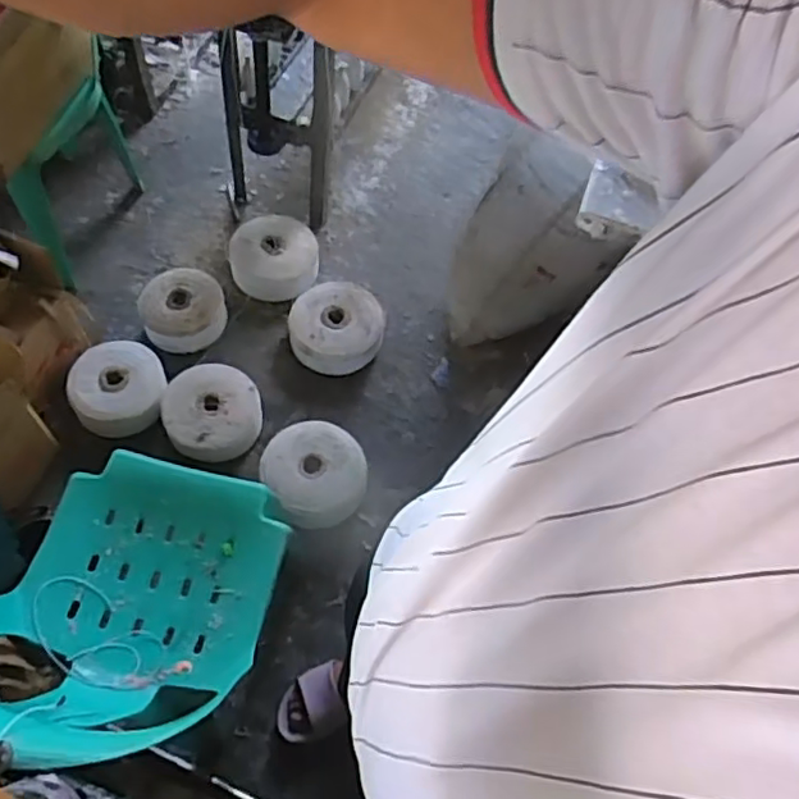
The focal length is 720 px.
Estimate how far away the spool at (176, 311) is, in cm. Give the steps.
Endpoints: (137, 311), (227, 311)
Physical span ≈ 21.1 cm
Span in pixels = 227 − 137 = 90 px
Depth = focal length × physical span ÷ span in pixels = 720 × 21.1 ÷ 90 = 168.8 cm
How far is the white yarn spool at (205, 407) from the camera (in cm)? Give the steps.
Endpoints: (160, 413), (263, 413)
Physical span ≈ 22.9 cm
Span in pixels = 263 − 160 = 103 px
Depth = focal length × physical span ÷ span in pixels = 720 × 22.9 ÷ 103 = 160.1 cm
